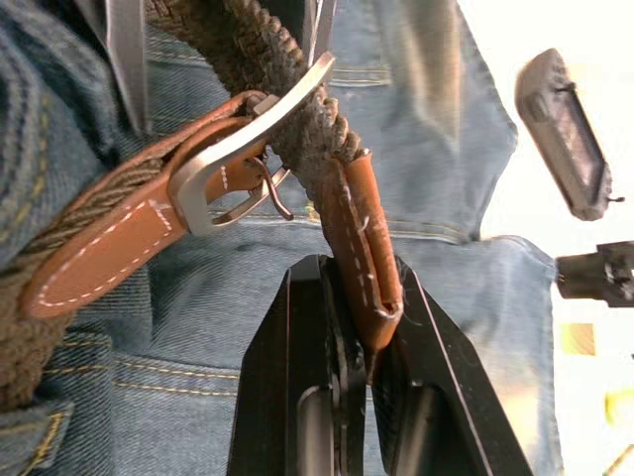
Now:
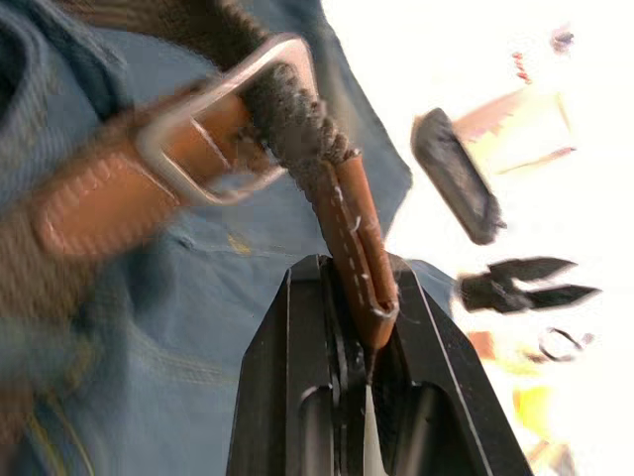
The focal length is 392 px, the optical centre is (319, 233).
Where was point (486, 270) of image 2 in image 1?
[594, 251]
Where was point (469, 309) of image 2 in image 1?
[565, 297]
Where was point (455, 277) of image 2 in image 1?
[553, 257]
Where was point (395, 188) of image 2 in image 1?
[498, 149]
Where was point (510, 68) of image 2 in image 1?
out of view
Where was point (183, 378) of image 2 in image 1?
hidden
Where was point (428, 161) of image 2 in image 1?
[535, 116]
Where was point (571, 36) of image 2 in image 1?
out of view
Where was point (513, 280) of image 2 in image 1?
[633, 267]
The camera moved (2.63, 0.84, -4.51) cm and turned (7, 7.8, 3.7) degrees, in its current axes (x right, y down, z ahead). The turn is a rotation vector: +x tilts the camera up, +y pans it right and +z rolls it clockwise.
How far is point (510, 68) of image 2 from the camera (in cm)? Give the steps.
In image 1: out of view, so can't triangulate
Estimated depth ≈ 56.2 cm
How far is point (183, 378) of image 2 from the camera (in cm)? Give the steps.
In image 1: hidden, so can't triangulate
Estimated depth ≈ 18.8 cm
